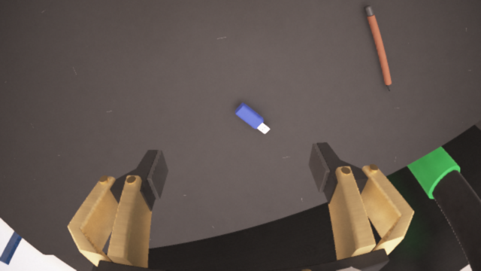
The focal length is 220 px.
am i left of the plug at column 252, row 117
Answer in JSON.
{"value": true}
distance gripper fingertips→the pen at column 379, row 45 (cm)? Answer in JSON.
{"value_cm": 19.1}
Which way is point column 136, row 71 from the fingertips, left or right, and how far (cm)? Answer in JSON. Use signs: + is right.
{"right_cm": -10.5}
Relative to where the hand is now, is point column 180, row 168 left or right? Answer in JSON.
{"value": "left"}
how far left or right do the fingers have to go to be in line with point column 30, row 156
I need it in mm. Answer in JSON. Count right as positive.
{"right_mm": -399}
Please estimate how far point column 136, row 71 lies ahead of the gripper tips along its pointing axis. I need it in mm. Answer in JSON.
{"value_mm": 127}
